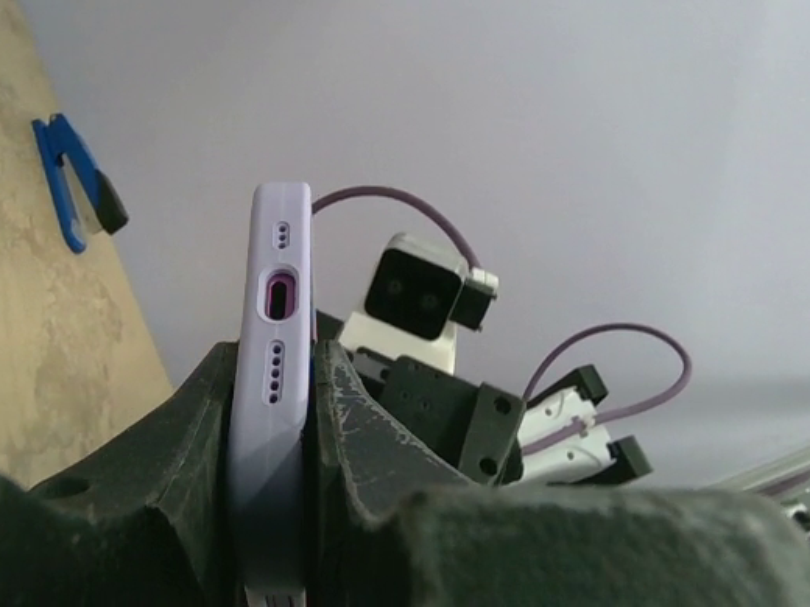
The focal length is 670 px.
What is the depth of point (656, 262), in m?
0.815
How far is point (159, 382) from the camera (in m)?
0.771
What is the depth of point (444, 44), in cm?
82.6
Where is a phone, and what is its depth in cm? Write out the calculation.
Pixel: (271, 380)
Edge pixels: (235, 393), (309, 395)
Size in pixels = sqrt((309 - 235)^2 + (395 - 393)^2) = 74 px
Physical size ≈ 1.2 cm
Distance = focal length * physical size / size in pixels = 670 * 1.2 / 74 = 10.9 cm
